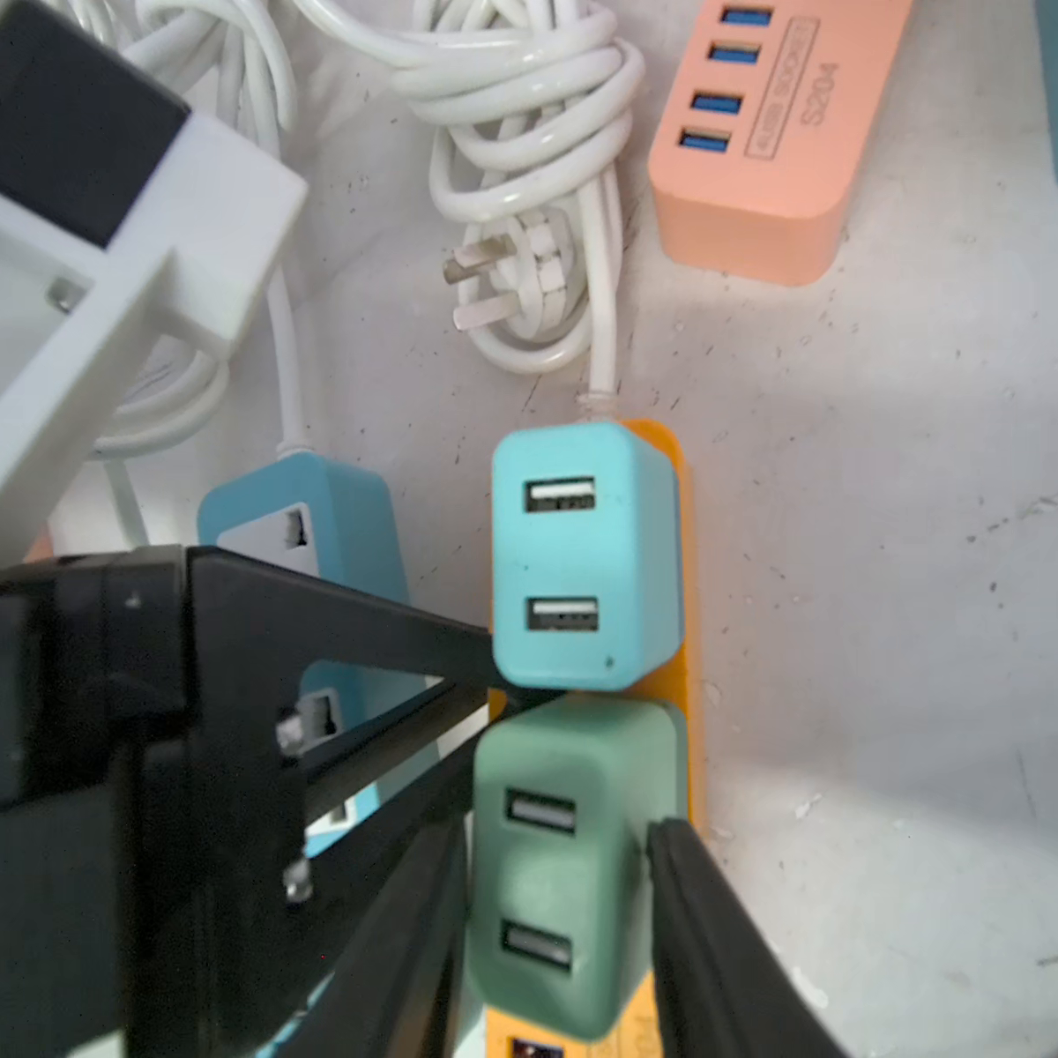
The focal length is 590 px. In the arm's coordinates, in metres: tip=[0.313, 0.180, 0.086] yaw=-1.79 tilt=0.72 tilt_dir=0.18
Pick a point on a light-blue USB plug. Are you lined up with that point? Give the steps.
Light-blue USB plug: pixel (587, 570)
Spot straight below the gripper: (554, 856)
Error right in the image: about 0.007 m
Error up in the image: about 0.042 m
Image right, in the arm's axes = (cos(yaw), sin(yaw)) = (cos(-1.79), sin(-1.79)) = (-0.217, -0.976)
Image up, in the arm's axes = (-sin(yaw), cos(yaw)) = (0.976, -0.217)
Move = error right * image right + error up * image up = 0.007 * (-0.217, -0.976) + 0.042 * (0.976, -0.217) = (0.039, -0.016) m
Target = tip + move = (0.313, 0.180) + (0.039, -0.016) = (0.352, 0.164) m
Length of the move = sqrt(0.039^2 + (-0.016)^2) = 0.042 m
Lined up (within 0.02 m)? 0.042 >= 0.02, so no
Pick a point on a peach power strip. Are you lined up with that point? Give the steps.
Peach power strip: pixel (781, 78)
Spot straight below the gripper: (554, 856)
Error right in the image: about 0.044 m
Error up in the image: about 0.155 m
Image right, in the arm's axes = (cos(yaw), sin(yaw)) = (cos(-1.79), sin(-1.79)) = (-0.217, -0.976)
Image up, in the arm's axes = (-sin(yaw), cos(yaw)) = (0.976, -0.217)
Move = error right * image right + error up * image up = 0.044 * (-0.217, -0.976) + 0.155 * (0.976, -0.217) = (0.142, -0.077) m
Target = tip + move = (0.313, 0.180) + (0.142, -0.077) = (0.455, 0.103) m
Length of the move = sqrt(0.142^2 + (-0.077)^2) = 0.162 m
Lined up (within 0.02 m)? 0.162 >= 0.02, so no
